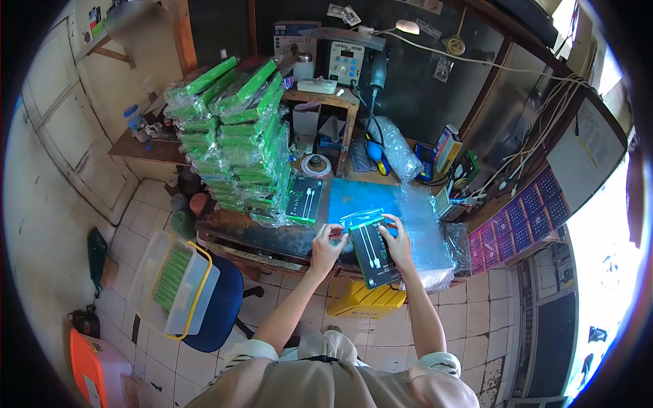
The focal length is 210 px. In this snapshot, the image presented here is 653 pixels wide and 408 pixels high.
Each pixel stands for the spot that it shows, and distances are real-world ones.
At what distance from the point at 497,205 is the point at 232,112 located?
0.728 metres

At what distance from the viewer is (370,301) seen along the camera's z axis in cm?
80.2

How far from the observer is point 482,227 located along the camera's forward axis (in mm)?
525

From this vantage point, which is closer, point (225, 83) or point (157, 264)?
point (225, 83)

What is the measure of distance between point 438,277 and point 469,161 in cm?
42.3

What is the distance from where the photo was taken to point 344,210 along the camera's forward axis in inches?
25.17

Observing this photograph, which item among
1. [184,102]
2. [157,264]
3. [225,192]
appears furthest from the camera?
[157,264]

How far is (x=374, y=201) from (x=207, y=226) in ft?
1.799

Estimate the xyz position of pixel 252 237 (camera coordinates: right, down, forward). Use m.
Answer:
(-0.206, 0.118, 0.570)

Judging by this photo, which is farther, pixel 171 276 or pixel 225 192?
pixel 171 276

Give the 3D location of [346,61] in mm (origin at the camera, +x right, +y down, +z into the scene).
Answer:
(56, -338, 440)

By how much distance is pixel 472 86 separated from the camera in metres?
0.551

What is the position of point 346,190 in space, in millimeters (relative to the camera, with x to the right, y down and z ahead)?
(73, -19, 686)

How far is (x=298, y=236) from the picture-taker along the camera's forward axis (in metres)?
0.587

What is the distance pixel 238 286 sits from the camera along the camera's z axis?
0.749 m

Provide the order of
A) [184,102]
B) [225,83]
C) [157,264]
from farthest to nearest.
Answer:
[157,264]
[225,83]
[184,102]

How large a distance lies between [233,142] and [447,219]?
0.697 m

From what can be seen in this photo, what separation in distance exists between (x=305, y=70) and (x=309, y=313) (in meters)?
1.249

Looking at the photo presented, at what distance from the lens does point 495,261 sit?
42.8 cm

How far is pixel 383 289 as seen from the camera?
82.7 centimetres

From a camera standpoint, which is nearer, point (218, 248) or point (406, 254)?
point (406, 254)

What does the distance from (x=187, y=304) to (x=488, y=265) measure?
0.970 meters

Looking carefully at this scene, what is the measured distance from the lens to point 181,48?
298 mm
